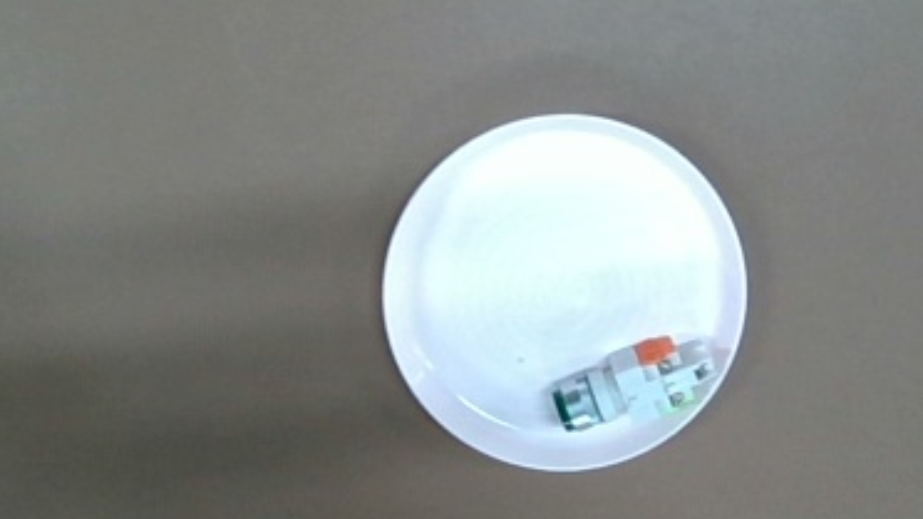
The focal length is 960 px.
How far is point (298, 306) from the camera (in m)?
0.510
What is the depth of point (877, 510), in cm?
54.7
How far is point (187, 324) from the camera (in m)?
0.513
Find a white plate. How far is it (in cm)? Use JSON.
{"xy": [564, 239], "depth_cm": 49.4}
